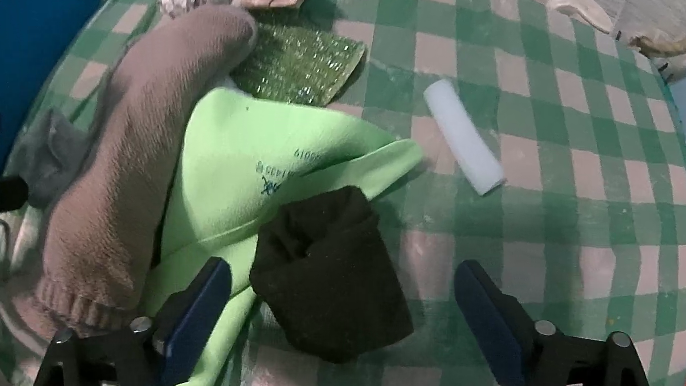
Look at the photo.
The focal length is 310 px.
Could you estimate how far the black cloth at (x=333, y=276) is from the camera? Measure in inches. About 4.0 in
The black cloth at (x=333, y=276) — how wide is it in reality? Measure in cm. About 4.9 cm
